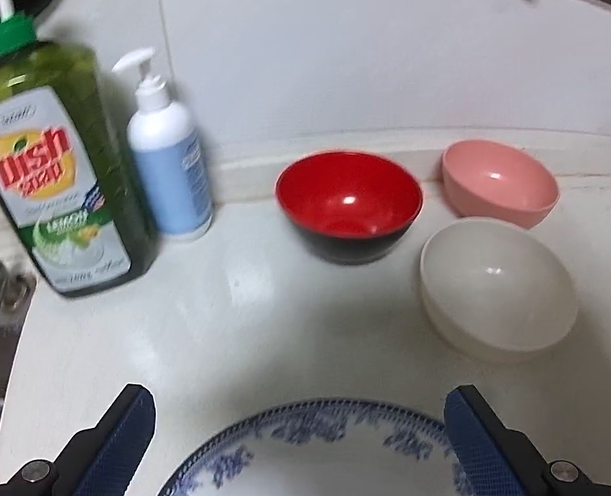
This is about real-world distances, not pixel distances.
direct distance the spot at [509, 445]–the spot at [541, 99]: 464 mm.
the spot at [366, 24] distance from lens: 327 mm.
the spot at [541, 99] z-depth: 402 mm.
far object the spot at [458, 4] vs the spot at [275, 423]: The spot at [458, 4].
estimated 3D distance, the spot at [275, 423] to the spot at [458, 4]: 392 mm.
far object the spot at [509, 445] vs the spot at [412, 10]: The spot at [412, 10].
